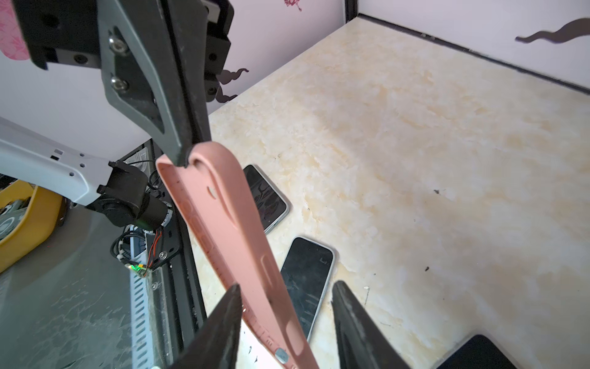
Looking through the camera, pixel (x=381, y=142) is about 403 millimetres away.
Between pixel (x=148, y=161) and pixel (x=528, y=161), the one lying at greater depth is pixel (x=148, y=161).
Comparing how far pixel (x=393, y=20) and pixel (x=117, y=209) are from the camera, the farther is pixel (x=393, y=20).
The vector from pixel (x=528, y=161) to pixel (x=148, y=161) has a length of 814 millimetres.
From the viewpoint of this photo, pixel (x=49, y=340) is 391 millimetres away.
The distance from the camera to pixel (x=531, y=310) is 234 millimetres.
